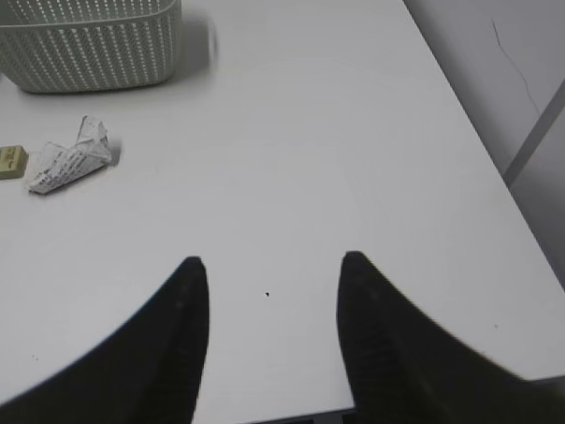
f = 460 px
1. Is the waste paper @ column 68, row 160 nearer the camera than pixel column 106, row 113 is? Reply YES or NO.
YES
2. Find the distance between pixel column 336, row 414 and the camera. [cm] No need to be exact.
31 cm
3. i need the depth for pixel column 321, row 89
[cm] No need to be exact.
49 cm
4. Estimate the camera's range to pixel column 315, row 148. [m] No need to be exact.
0.44 m
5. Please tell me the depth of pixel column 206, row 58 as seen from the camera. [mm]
527 mm
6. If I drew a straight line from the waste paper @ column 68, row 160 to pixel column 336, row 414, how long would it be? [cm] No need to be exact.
30 cm
